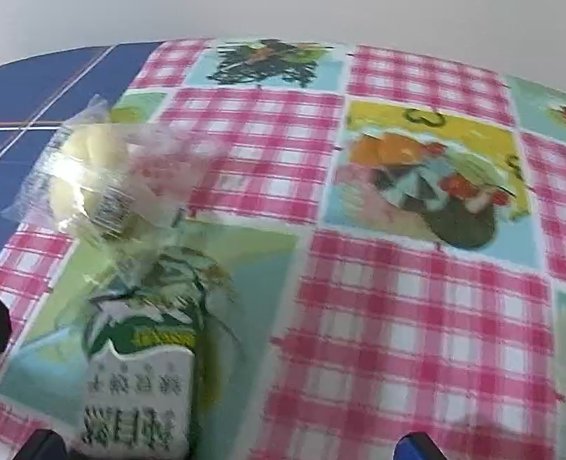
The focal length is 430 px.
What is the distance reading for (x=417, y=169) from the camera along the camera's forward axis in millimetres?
234

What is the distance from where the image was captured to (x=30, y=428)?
0.14 meters

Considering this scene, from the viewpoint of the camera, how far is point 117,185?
0.18 m

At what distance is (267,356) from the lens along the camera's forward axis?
16.6 centimetres

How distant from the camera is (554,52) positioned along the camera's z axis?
11.60 inches

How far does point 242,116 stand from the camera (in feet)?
0.91

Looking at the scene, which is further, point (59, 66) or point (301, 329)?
point (59, 66)

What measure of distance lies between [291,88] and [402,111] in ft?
0.26

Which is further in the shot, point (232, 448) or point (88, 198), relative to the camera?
point (88, 198)

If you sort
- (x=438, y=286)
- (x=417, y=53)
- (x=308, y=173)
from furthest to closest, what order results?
(x=417, y=53)
(x=308, y=173)
(x=438, y=286)

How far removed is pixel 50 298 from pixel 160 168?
3.31 inches

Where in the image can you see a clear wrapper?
(92, 188)

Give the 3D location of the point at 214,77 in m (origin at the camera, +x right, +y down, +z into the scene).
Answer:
(-0.049, -0.119, 0.315)

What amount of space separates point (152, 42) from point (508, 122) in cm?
32.5

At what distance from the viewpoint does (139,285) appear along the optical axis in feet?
0.63

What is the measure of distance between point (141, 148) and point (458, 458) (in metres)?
0.19

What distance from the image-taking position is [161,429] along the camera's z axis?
4.81 inches

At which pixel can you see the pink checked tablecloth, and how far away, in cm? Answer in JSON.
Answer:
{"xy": [394, 307], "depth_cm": 18.0}

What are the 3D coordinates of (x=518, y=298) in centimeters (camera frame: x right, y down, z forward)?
(11.2, 2.7, 18.0)
